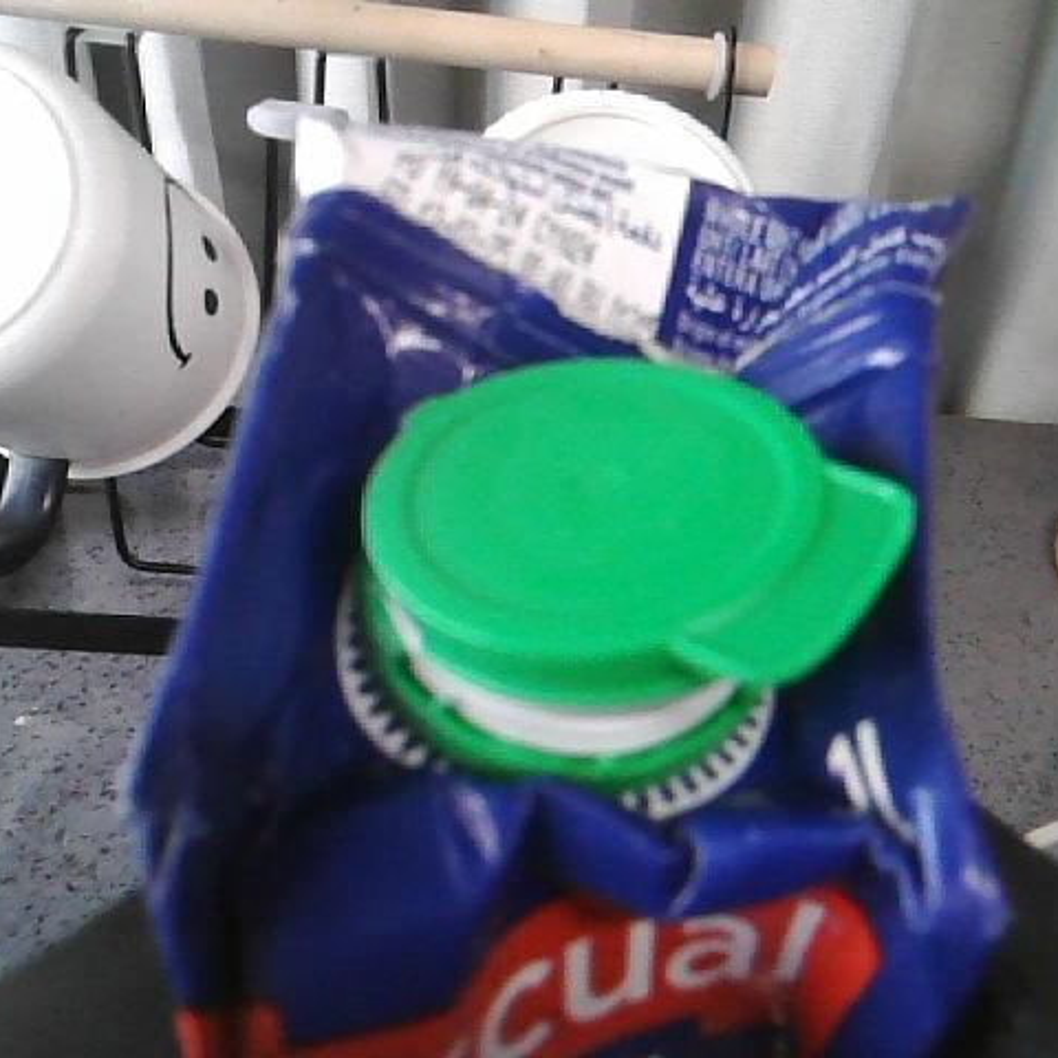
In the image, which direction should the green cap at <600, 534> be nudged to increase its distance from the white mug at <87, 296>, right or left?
Right.
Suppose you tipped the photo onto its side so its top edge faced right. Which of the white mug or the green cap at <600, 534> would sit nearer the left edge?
The green cap.
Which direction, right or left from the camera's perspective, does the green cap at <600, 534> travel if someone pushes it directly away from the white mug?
Right.
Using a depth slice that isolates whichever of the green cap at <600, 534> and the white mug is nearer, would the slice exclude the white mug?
Yes.
